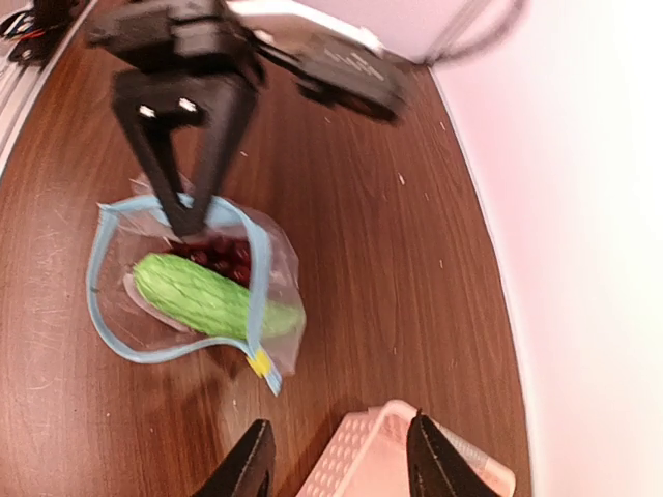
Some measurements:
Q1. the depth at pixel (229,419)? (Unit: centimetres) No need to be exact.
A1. Roughly 29cm

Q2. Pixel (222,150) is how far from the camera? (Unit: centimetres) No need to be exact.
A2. Roughly 15cm

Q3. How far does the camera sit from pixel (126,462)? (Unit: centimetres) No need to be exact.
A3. Roughly 23cm

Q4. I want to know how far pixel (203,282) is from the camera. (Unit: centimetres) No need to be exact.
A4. Roughly 22cm

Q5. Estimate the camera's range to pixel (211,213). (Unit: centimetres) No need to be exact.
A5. Roughly 17cm

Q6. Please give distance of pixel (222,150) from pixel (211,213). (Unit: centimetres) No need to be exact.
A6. Roughly 3cm

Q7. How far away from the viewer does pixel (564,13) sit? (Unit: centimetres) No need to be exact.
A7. Roughly 44cm

